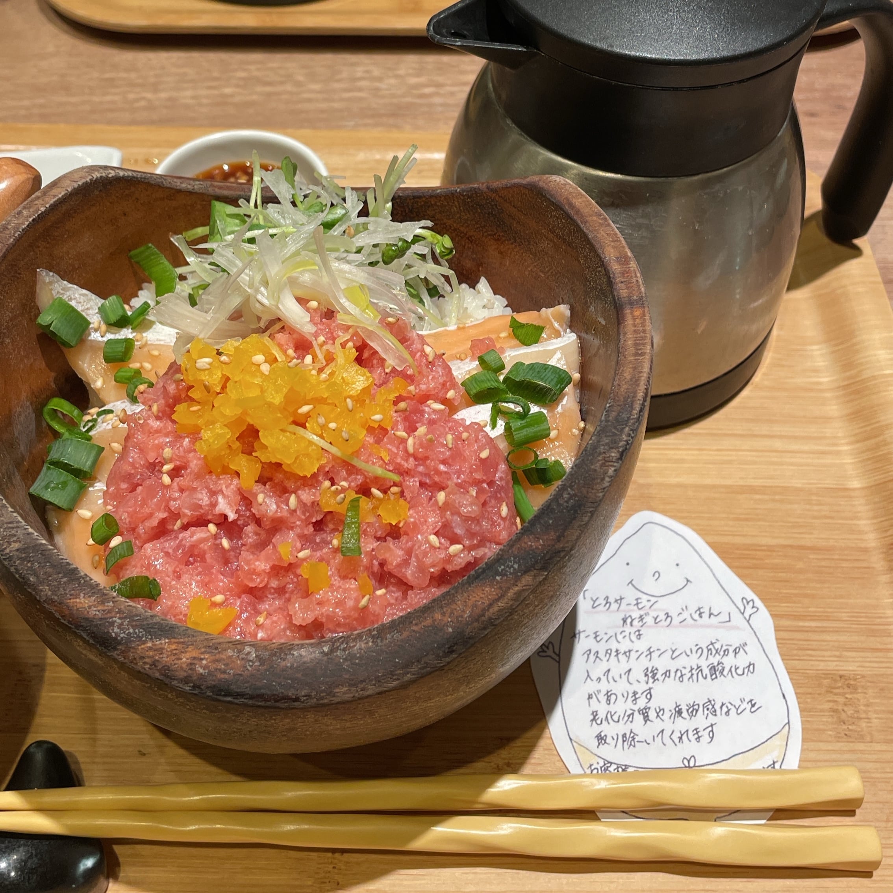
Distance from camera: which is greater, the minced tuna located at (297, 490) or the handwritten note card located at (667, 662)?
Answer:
the handwritten note card
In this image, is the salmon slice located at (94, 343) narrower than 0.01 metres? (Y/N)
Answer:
N
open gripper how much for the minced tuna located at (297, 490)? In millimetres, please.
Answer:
100 millimetres
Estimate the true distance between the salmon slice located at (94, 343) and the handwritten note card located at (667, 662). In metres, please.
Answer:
0.185 metres
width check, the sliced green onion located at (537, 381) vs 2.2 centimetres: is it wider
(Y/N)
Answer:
N
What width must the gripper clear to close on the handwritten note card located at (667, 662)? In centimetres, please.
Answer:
7.2 centimetres
